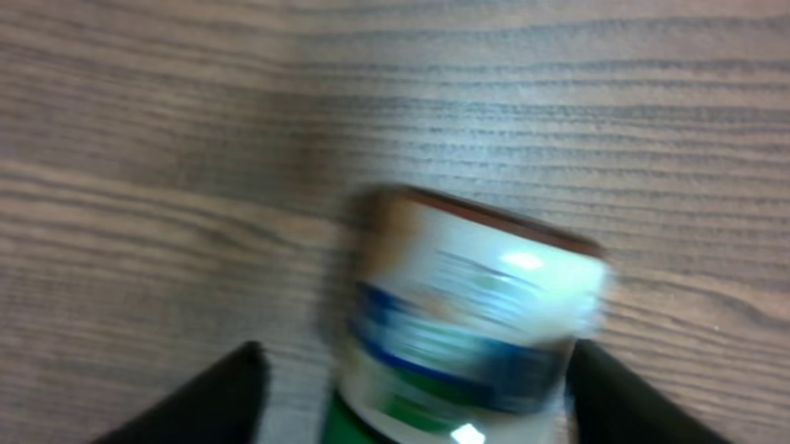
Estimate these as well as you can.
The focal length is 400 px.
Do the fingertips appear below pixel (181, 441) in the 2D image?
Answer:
No.
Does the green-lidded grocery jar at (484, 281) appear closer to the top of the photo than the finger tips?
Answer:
Yes.
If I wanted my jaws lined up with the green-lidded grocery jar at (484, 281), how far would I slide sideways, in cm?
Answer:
2.1 cm right or so.
